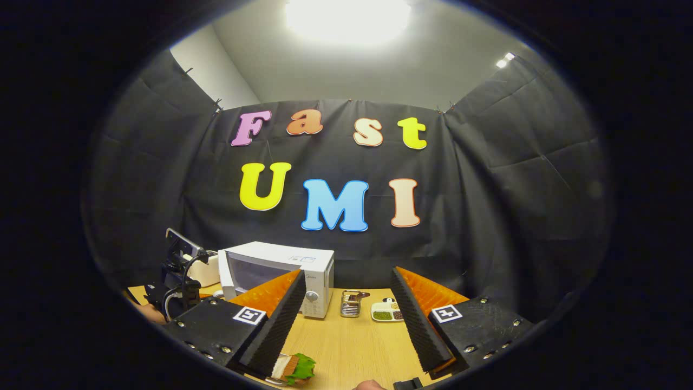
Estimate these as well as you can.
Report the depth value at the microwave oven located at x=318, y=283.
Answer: Depth: 47.2 centimeters.
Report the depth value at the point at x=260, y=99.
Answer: Depth: 202.2 centimeters.
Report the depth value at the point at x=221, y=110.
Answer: Depth: 96.7 centimeters.
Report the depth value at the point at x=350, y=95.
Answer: Depth: 208.2 centimeters.
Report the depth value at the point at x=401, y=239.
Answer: Depth: 86.3 centimeters.
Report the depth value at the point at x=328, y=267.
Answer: Depth: 59.9 centimeters.
